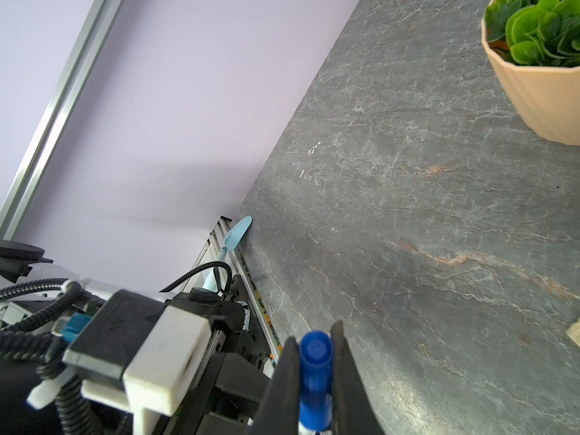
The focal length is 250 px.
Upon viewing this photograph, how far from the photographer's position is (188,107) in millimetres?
580

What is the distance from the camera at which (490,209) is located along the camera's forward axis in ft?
0.821

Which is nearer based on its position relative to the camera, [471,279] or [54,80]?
[471,279]

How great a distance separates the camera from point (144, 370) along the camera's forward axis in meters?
0.108

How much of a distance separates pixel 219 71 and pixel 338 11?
31.6 cm

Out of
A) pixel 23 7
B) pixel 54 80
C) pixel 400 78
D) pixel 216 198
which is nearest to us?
pixel 400 78

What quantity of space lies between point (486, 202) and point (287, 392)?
29.1 centimetres

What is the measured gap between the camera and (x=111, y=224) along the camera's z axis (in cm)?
65.2

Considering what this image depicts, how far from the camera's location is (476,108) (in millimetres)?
291

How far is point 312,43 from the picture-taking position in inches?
23.38

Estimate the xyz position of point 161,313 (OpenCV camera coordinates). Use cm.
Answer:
(-5.8, 4.1, 12.4)

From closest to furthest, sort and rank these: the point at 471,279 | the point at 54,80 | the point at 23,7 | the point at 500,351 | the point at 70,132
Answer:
1. the point at 500,351
2. the point at 471,279
3. the point at 23,7
4. the point at 54,80
5. the point at 70,132

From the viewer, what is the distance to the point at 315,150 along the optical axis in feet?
1.693

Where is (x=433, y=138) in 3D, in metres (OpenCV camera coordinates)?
(0.197, -0.101, 0.325)

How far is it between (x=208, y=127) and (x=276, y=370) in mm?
619

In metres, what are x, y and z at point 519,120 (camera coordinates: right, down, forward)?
(0.255, -0.101, 0.252)

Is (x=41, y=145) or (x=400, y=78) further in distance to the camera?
(x=41, y=145)

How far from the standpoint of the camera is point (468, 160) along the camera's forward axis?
28.2cm

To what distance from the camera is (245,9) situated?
0.526 m

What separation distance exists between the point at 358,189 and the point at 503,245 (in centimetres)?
20.5

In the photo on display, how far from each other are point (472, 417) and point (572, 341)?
103 mm

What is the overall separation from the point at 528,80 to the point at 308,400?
0.235 m

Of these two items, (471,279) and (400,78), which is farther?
(400,78)
